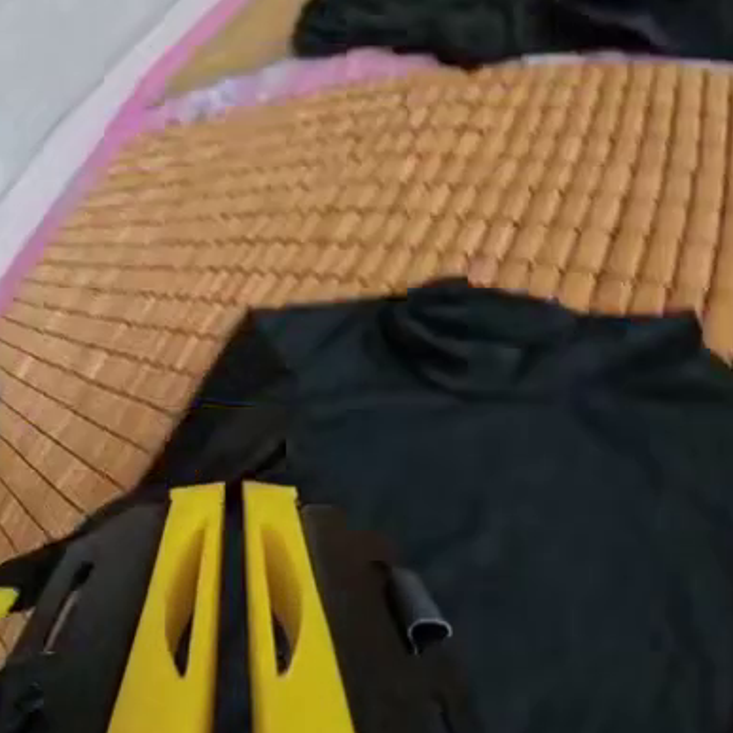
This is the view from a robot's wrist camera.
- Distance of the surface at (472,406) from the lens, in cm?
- I'd estimate 35.4 centimeters.
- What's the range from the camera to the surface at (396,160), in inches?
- Estimated at 21.9 inches.
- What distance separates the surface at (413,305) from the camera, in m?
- Around 0.392 meters.
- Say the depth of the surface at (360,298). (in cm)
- Estimated at 44.5 centimeters.
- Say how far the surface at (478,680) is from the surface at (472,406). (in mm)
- The distance is about 171 millimeters.
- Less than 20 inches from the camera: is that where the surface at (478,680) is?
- yes
